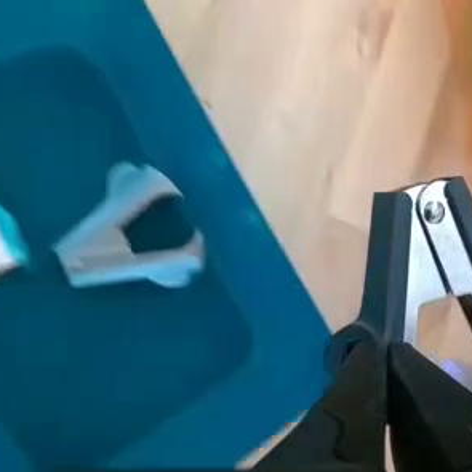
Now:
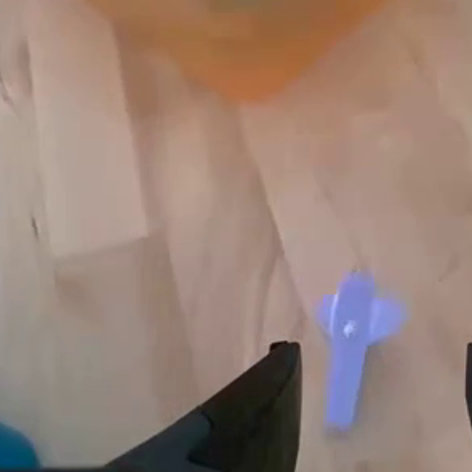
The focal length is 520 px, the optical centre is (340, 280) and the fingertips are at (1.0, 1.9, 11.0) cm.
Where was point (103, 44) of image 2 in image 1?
[437, 61]
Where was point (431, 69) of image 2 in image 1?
out of view
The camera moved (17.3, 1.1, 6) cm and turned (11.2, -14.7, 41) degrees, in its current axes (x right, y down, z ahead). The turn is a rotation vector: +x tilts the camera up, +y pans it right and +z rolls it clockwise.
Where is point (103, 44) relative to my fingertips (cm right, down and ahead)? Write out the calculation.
Match in image 1: (437, 61)
Lens distortion: small
With the camera's turn undone = (437, 61) rotated by (-11.2, 14.7, -41) degrees = (426, 105)
Disparity in x = 426 − 103 = 323 px
Pixels from centre = 426 − 340 = 86 px
Depth = (focal length × move right − pixels from centre × move ahead) / disparity = (520 × 17.3 − 86 × 6) / 323 = (8996 − 516) / 323 = 8480 / 323 = 26.3 cm
Right of the camera ≈ -12.1 cm
Down from the camera ≈ -12.1 cm
From the fingertips = (right, down, depth) − fingertips = (-12.1, -12.1, 26.3) − (1.0, 1.9, 11.0) = (-13.1, -14.0, 15.3) cm
Between the fingers? no
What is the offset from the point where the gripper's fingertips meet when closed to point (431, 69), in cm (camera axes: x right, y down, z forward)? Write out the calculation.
Match in image 1: out of view, so can't triangulate
Estimated depth ≈ 26.0 cm
Right of the camera = (x − centre x) × depth / focal length = (431 − 340) × 26.0 / 520 = 4.5 cm
Down from the camera = (y − centre y) × depth / focal length = (69 − 280) × 26.0 / 520 = -10.6 cm
From the fingertips = (right, down, depth) − fingertips = (4.5, -10.6, 26.0) − (1.0, 1.9, 11.0) = (3.5, -12.5, 15.0) cm
Between the fingers? no
